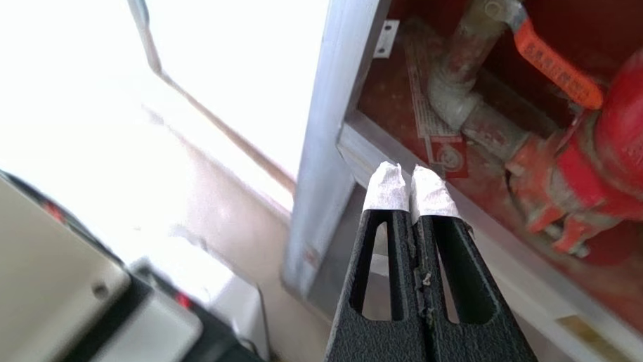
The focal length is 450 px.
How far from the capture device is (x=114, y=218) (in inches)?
53.21

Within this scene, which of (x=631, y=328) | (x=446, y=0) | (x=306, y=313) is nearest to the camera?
(x=631, y=328)

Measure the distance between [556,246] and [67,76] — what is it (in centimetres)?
156.0

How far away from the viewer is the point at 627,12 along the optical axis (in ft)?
1.058

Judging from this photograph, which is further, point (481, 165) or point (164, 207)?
point (164, 207)

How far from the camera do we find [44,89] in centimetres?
149.9

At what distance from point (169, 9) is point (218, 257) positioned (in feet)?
2.107

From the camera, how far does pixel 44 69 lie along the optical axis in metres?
1.526

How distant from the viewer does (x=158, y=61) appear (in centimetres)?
127.7

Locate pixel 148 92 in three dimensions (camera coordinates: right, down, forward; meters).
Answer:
(-0.501, -0.258, 1.407)

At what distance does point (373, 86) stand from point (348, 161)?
0.079 metres

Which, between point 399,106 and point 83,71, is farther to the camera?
point 83,71

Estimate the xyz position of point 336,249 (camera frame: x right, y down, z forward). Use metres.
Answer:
(0.024, 0.103, 0.683)

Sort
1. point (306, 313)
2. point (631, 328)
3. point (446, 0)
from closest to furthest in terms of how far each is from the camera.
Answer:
1. point (631, 328)
2. point (446, 0)
3. point (306, 313)

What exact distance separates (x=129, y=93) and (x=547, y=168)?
55.54 inches

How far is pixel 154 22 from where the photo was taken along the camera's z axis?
111.7cm

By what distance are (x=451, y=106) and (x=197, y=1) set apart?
0.671 m

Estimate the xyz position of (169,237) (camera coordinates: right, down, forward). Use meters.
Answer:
(-0.422, 0.160, 1.330)

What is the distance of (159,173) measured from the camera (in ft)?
4.633

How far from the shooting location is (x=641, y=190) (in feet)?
0.992

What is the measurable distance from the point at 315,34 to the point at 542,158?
44.9 cm

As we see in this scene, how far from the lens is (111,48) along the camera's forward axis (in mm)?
1371

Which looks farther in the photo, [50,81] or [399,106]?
[50,81]
